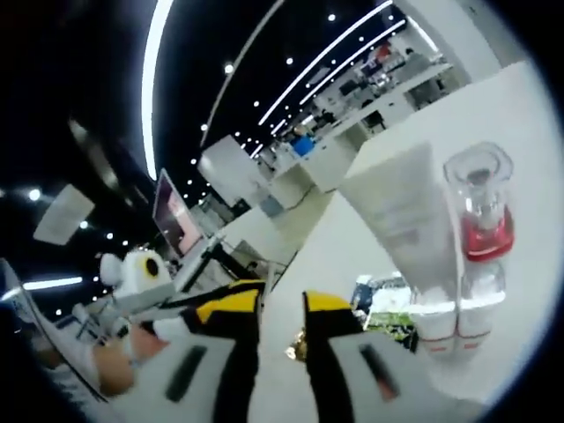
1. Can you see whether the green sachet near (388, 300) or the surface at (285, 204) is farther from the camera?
surface at (285, 204)
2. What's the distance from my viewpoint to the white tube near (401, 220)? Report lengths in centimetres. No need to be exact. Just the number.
8
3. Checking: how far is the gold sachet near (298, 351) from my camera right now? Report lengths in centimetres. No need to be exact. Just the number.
22
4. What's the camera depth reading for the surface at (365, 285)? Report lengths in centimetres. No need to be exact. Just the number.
24
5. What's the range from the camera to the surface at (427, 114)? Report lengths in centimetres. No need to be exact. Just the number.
52
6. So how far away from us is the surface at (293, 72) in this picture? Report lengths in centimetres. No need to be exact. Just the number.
372
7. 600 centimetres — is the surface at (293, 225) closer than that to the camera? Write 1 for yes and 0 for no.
1
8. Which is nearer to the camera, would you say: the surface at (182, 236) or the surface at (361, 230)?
surface at (361, 230)
